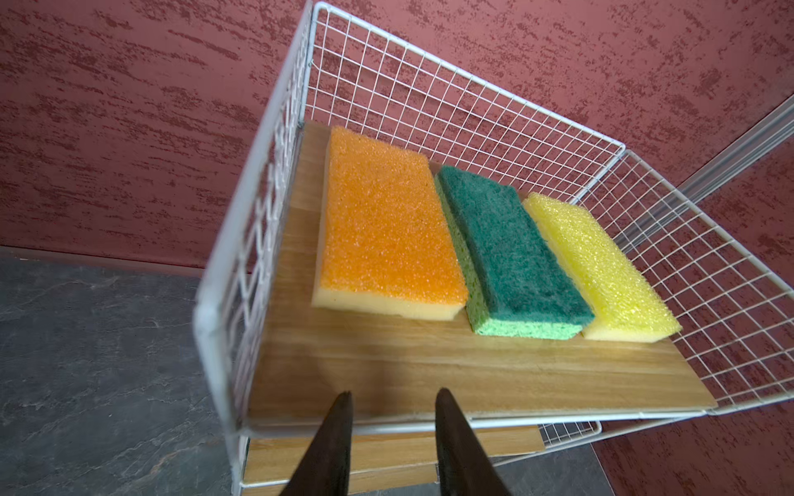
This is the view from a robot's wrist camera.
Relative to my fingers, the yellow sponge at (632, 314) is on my right.
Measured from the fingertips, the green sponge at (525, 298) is 4 inches away.
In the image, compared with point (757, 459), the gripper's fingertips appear higher.
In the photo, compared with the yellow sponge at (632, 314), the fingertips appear lower.
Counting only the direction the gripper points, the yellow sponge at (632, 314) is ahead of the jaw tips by 3 inches.
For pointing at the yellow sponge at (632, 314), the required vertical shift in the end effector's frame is down.
